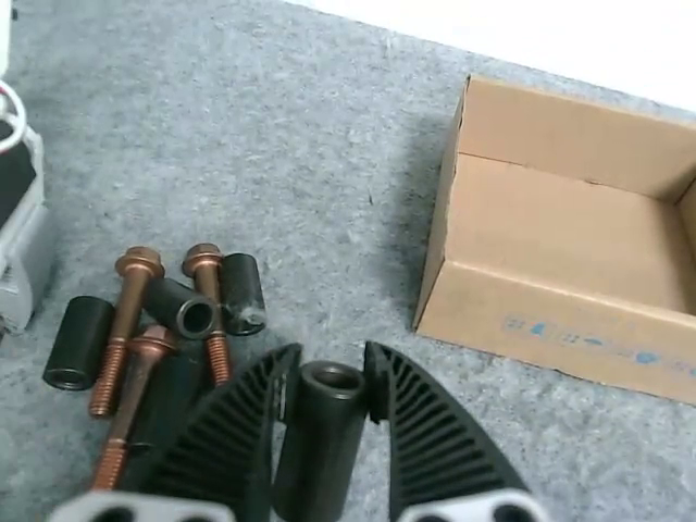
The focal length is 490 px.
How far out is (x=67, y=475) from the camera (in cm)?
17.4

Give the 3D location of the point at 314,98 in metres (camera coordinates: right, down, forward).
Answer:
(-0.033, -0.116, 0.348)

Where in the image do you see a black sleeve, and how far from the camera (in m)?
[318,446], 0.120 m

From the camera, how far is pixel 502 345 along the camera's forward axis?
0.218 metres

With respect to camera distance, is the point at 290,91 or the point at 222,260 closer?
the point at 222,260

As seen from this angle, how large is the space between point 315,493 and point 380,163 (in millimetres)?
223

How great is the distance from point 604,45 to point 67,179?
39.6 centimetres

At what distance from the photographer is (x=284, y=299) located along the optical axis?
9.20 inches

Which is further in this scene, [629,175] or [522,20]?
[522,20]

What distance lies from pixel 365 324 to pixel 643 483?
131 millimetres

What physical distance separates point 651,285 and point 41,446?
0.295 m

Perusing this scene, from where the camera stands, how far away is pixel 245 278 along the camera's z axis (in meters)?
0.221

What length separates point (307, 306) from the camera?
0.233 metres

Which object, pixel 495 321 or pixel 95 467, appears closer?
pixel 95 467

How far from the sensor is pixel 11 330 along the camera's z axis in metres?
0.205

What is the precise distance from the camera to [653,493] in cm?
19.6

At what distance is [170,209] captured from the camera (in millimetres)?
262

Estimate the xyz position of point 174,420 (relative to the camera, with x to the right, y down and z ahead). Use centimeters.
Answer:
(-6.9, 5.8, 18.1)
